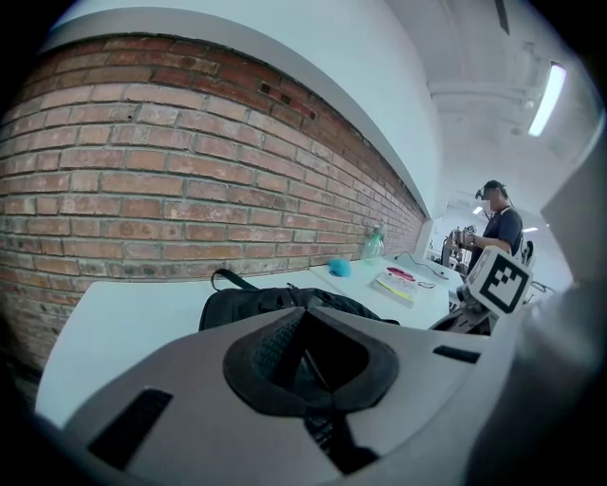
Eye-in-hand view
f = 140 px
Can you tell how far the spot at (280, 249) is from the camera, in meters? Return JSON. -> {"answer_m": 0.53}
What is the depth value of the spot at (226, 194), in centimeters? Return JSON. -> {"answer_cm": 37}
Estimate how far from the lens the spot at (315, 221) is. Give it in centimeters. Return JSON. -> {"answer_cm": 60}
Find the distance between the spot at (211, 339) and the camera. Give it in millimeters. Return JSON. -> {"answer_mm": 63}
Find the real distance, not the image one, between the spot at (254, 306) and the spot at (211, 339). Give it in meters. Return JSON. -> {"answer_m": 0.17}
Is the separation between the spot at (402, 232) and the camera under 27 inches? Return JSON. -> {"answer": false}
